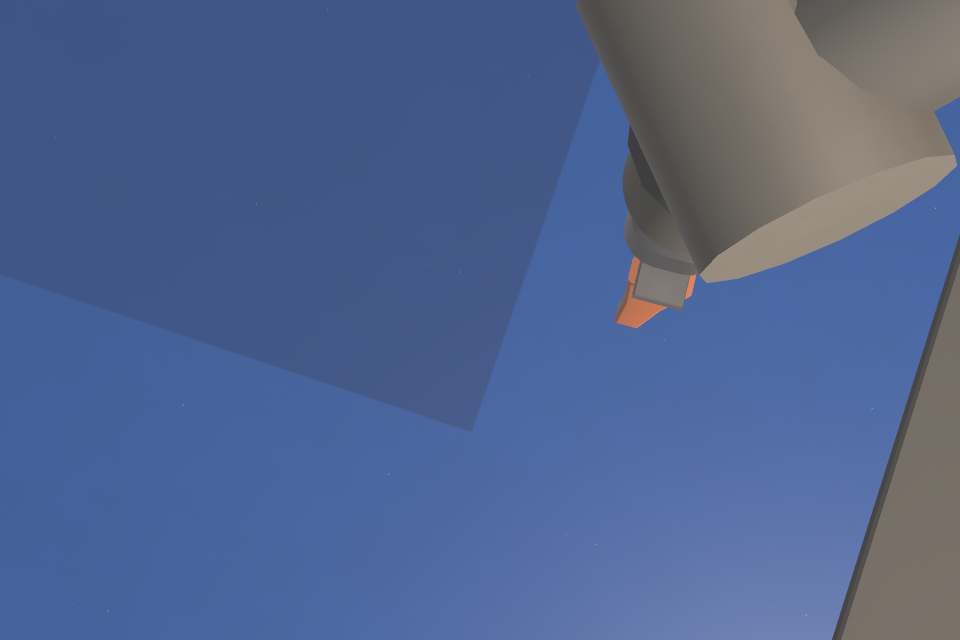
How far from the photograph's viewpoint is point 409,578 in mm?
2062

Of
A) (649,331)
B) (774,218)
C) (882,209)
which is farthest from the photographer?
(649,331)

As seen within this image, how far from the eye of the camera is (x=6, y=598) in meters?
2.059

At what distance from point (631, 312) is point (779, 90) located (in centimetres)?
28.8

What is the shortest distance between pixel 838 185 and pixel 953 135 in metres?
1.112

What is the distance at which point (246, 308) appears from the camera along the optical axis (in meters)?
2.100

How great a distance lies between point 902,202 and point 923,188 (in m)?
0.013

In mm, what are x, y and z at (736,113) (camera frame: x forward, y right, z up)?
(1049, 91, 73)

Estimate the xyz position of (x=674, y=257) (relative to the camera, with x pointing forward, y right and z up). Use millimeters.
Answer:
(1232, 81, 26)

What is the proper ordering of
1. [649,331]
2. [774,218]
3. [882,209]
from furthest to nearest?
[649,331] > [882,209] > [774,218]

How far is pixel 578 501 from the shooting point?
207.3cm

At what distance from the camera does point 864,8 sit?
3.410 ft

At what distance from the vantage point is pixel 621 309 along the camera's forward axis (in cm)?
132.1

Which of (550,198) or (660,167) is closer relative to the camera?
(660,167)

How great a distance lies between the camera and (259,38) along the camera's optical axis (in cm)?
214.1

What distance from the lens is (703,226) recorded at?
1.064 metres

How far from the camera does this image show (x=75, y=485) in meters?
2.075

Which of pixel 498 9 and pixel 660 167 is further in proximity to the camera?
pixel 498 9

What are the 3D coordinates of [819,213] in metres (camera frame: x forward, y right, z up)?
(1.067, 0.122, 0.038)

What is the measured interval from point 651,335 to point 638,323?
29.91 inches

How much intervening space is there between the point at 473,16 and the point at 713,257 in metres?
1.100

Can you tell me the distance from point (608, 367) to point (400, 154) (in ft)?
0.701
